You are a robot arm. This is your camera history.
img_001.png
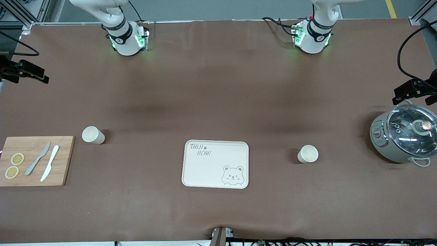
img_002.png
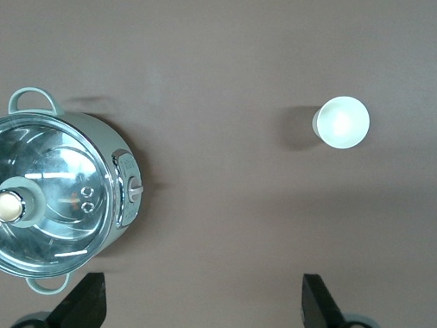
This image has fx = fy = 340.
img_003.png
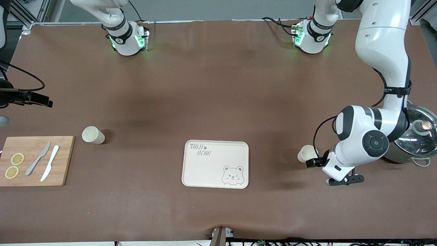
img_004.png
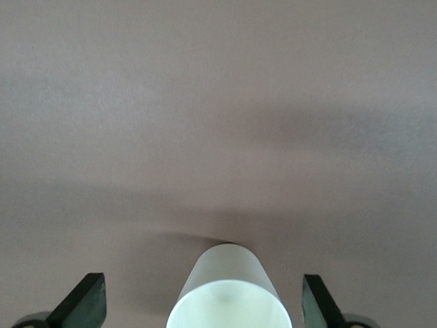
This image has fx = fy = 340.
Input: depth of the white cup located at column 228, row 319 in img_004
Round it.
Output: About 27 cm
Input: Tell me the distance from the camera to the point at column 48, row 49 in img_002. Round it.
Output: About 59 cm
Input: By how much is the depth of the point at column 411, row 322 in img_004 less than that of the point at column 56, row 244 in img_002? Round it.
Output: 24 cm
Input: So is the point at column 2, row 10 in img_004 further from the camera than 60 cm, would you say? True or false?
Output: False
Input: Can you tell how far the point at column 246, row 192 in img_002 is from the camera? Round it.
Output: About 60 cm
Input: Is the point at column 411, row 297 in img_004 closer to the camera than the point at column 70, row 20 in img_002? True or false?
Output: True
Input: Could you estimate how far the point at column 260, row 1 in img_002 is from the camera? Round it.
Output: About 56 cm
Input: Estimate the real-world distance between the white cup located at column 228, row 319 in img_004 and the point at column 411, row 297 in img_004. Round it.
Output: About 16 cm
